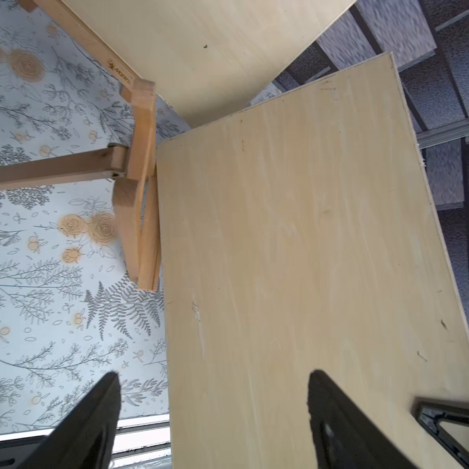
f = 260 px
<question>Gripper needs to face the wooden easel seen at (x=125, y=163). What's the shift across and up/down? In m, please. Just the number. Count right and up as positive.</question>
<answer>[-0.066, +0.041]</answer>
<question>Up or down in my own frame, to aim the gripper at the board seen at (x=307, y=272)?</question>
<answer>down</answer>
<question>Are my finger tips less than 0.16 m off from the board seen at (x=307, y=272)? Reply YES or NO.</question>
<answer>NO</answer>
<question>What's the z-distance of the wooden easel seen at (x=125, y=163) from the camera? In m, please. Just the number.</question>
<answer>0.203</answer>
